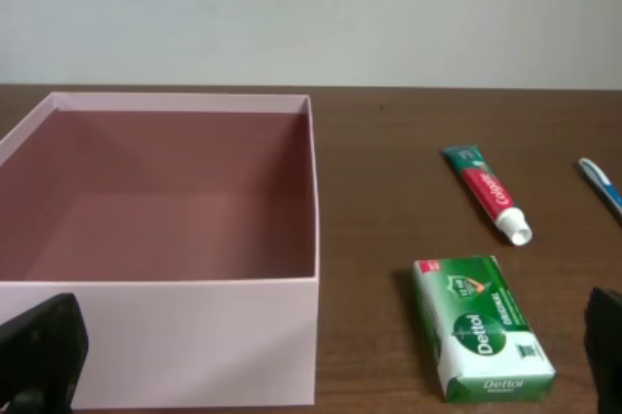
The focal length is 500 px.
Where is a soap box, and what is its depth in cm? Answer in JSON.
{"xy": [494, 363], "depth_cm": 25.2}
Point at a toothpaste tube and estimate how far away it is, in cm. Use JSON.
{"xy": [467, 159], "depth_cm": 45.9}
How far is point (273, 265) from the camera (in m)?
0.346
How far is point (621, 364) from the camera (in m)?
0.083
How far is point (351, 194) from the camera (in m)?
0.428
